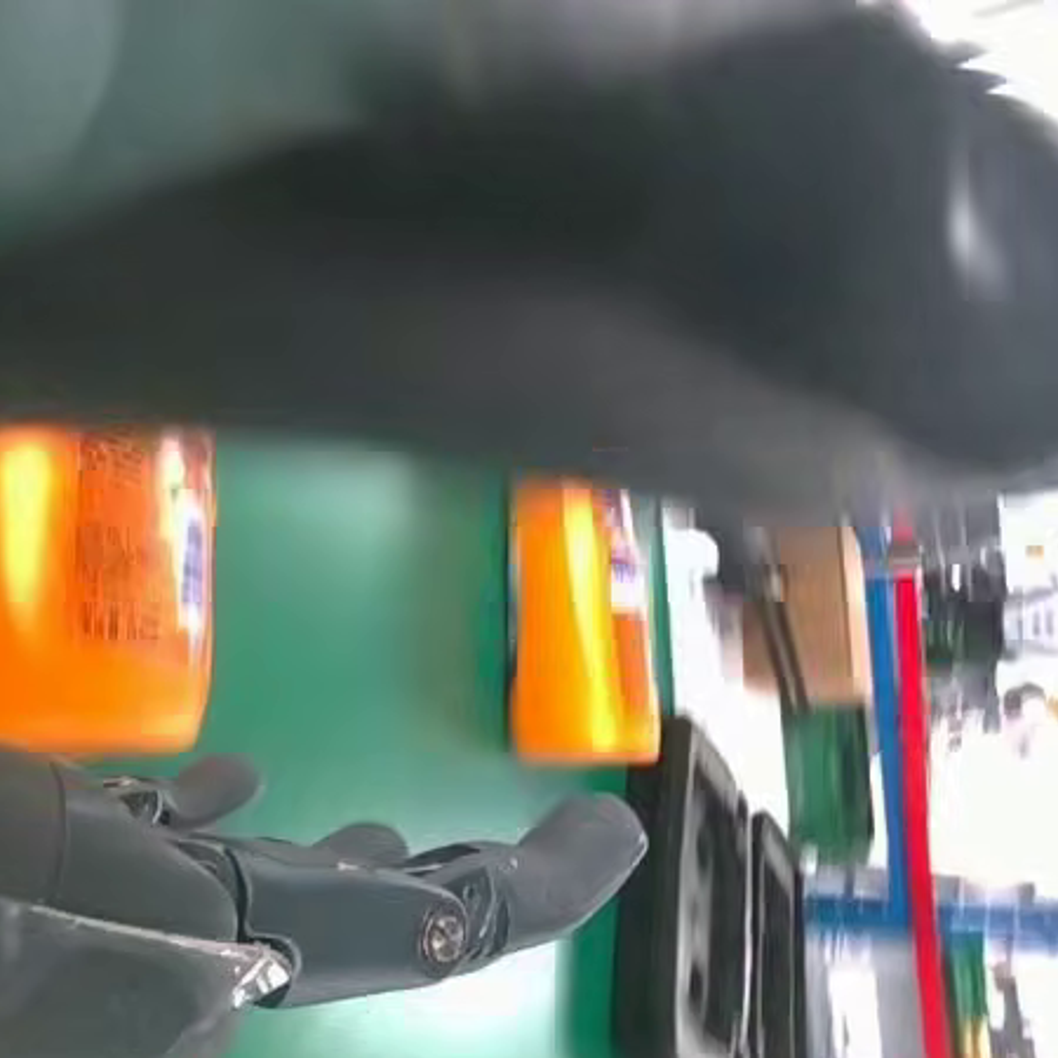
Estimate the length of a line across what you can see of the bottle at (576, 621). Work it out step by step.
Real size: about 7.9 cm
Endpoints: (513, 621), (647, 621)
Apparent size = 647 - 513 = 134 px
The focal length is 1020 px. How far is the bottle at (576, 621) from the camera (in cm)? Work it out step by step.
Distance = focal length * real size / apparent size = 1020 * 7.9 / 134 = 60.1 cm
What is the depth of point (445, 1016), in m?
0.507
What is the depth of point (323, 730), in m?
0.432
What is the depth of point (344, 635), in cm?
44.8
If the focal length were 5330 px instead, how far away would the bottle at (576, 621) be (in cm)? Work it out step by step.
Distance = focal length * real size / apparent size = 5330 * 7.9 / 134 = 314.2 cm
